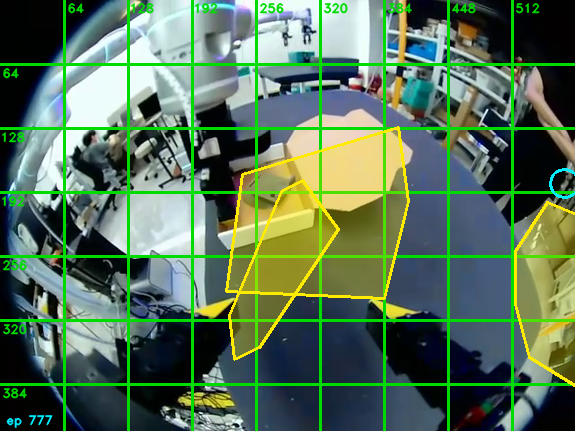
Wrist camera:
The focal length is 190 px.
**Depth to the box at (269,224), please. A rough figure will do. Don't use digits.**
Two hundred sixty-six millimetres.

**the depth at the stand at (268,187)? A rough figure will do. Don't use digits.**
Three hundred thirty-five millimetres.

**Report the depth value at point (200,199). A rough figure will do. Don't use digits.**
One thousand four hundred twenty-eight millimetres.

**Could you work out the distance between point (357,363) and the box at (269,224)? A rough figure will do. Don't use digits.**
Two hundred twenty-four millimetres.

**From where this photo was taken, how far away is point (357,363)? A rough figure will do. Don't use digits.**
One hundred eighty-seven millimetres.

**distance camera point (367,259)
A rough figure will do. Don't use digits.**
Two hundred sixty-two millimetres.

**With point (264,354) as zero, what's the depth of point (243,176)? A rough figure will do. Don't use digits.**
One hundred seventy-seven millimetres.

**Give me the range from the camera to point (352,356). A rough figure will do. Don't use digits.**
One hundred ninety-three millimetres.

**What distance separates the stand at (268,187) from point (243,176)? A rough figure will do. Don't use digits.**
Eighty-seven millimetres.

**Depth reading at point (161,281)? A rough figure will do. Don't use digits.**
Eight hundred thirty-one millimetres.

